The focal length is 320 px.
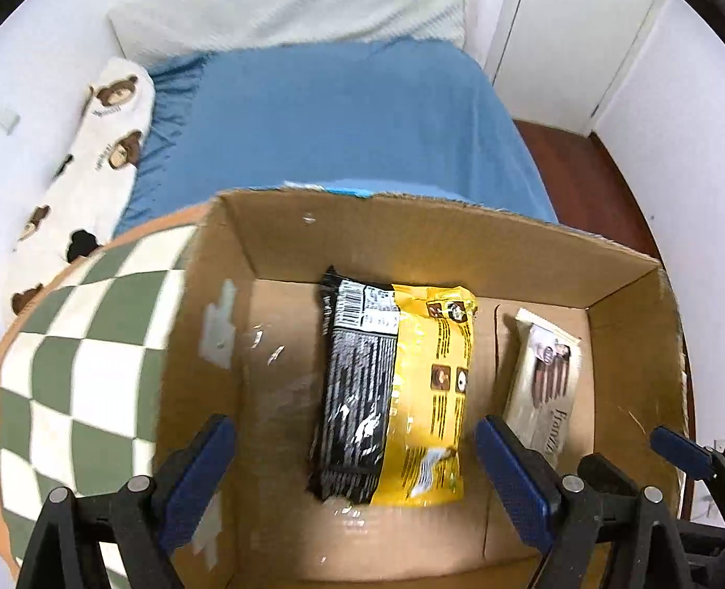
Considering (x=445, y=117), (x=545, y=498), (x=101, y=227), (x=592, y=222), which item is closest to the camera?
(x=545, y=498)

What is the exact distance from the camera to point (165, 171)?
2.507 feet

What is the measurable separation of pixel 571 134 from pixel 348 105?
1738 millimetres

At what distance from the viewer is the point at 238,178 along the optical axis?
746mm

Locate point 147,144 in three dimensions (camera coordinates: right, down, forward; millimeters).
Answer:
(-705, -523, 812)

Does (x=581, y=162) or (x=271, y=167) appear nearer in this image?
(x=271, y=167)

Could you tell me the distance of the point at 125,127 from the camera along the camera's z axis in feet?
2.470

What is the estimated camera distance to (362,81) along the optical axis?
35.70 inches

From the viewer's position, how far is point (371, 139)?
792 mm

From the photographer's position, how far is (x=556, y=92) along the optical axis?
1.413 meters

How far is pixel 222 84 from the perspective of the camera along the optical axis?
0.915m

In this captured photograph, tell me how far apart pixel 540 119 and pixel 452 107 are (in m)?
1.305

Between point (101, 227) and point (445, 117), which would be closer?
point (101, 227)

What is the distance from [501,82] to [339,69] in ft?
3.458

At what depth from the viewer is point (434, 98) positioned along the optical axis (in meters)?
0.874

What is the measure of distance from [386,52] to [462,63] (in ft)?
0.986

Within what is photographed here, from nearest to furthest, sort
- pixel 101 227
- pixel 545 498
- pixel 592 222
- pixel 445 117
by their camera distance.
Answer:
pixel 545 498 < pixel 101 227 < pixel 445 117 < pixel 592 222

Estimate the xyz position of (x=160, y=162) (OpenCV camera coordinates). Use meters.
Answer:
(-0.604, -0.415, 0.777)

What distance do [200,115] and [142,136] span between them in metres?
0.212

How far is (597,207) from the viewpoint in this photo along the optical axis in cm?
136.9

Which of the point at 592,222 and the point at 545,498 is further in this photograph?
the point at 592,222

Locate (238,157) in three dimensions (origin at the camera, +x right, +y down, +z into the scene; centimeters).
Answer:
(-33.3, -37.9, 77.4)

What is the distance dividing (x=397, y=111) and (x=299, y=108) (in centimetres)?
29.0
